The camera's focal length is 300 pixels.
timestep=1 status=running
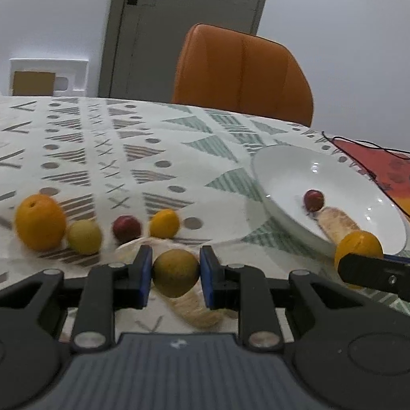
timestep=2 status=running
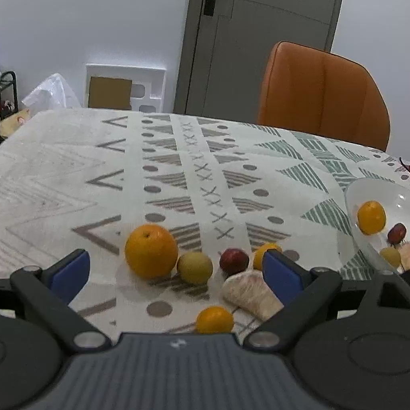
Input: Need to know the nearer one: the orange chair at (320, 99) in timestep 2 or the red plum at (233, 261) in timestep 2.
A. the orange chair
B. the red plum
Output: B
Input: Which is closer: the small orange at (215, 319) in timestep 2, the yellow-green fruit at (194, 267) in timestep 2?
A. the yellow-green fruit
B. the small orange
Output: B
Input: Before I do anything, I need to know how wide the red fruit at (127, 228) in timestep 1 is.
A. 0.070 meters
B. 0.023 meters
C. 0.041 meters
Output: B
